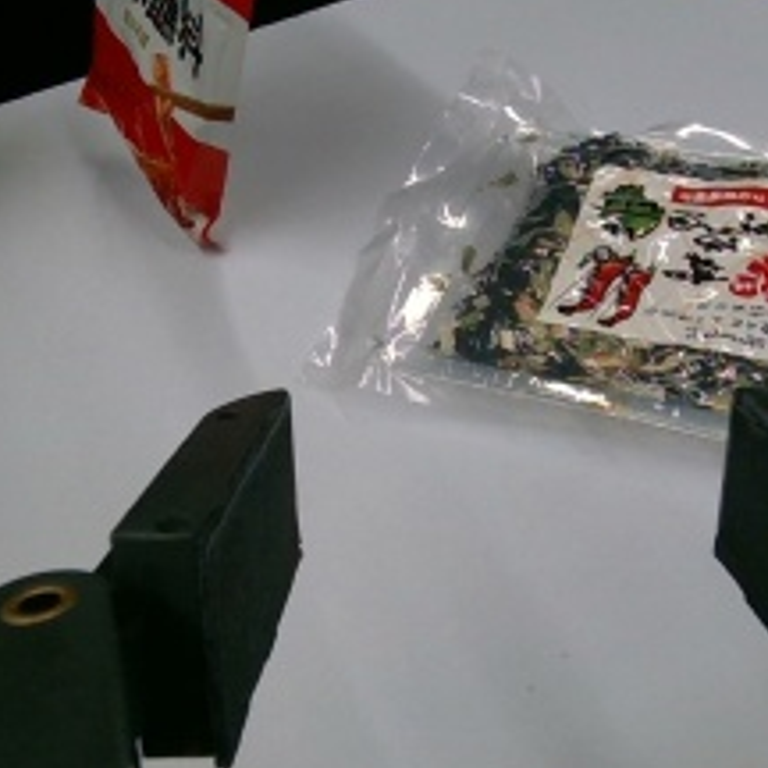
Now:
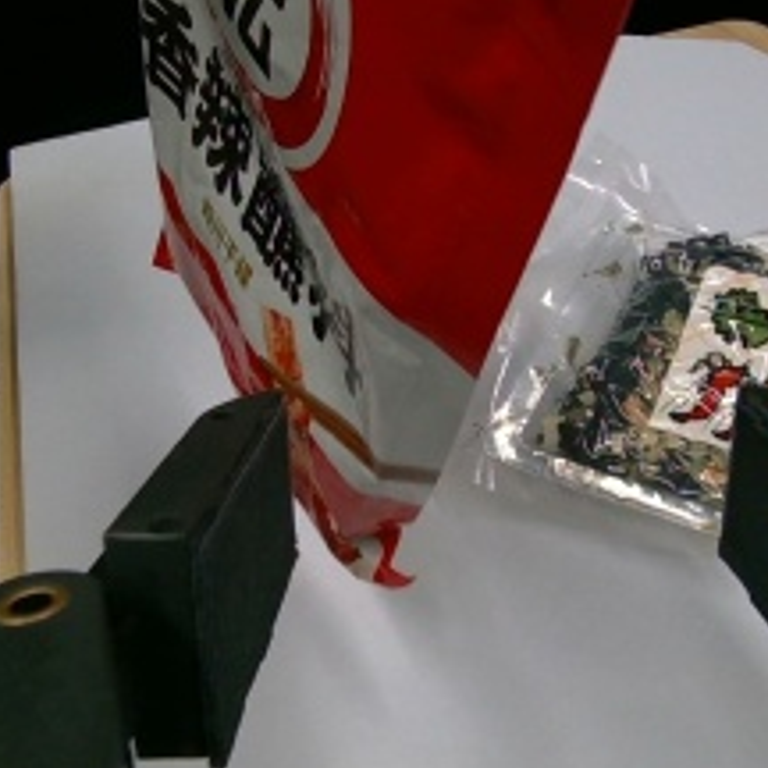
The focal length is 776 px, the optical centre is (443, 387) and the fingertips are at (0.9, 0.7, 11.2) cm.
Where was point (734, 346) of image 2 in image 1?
[620, 239]
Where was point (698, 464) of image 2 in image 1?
[584, 350]
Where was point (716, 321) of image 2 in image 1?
[604, 218]
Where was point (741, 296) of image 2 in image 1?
[628, 192]
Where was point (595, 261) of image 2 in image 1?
[490, 174]
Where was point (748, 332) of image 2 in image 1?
[634, 224]
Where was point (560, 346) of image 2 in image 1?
[455, 257]
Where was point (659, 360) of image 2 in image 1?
[549, 260]
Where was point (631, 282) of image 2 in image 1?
[527, 190]
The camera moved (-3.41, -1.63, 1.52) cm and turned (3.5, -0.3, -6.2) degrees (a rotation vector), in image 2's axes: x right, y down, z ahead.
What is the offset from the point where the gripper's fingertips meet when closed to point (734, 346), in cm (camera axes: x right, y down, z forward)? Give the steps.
Match in image 1: (620, 239)
Lens distortion: small
Without the rotation = (620, 239) rotated by (-3.5, 0.3, 6.2) degrees = (635, 307)
Disparity in x = 635 - 734 = -99 px
Pixels from centre = 635 - 443 = 192 px
Depth = (focal length * move right - pixels from centre * move ahead) / disparity = (776 * (-3.41) - 192 * 1.52) / (-99) = (-2646.16 - 291.84) / (-99) = -2938 / (-99) = 29.7 cm
Right of the camera = (x - centre x) * depth / focal length = (734 - 443) * 29.7 / 776 = 11.1 cm
Down from the camera = (y - centre y) * depth / focal length = (346 - 387) * 29.7 / 776 = -1.6 cm
Offset = (right, down, depth) - fingertips = (11.1, -1.6, 29.7) - (0.9, 0.7, 11.2) = (10.2, -2.3, 18.5) cm
Between the fingers? no
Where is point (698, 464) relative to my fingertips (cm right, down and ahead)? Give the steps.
Match in image 1: (584, 350)
Lens distortion: small
Without the rotation = (584, 350) rotated by (-3.5, 0.3, 6.2) degrees = (589, 413)
Disparity in x = 589 - 698 = -109 px
Pixels from centre = 589 - 443 = 146 px
Depth = (focal length * move right - pixels from centre * move ahead) / disparity = (776 * (-3.41) - 146 * 1.52) / (-109) = (-2646.16 - 221.92) / (-109) = -2868.08 / (-109) = 26.3 cm
Right of the camera = (x - centre x) * depth / focal length = (698 - 443) * 26.3 / 776 = 8.6 cm
Down from the camera = (y - centre y) * depth / focal length = (464 - 387) * 26.3 / 776 = 2.6 cm
Offset = (right, down, depth) - fingertips = (8.6, 2.6, 26.3) - (0.9, 0.7, 11.2) = (7.7, 1.9, 15.1) cm
Between the fingers? no
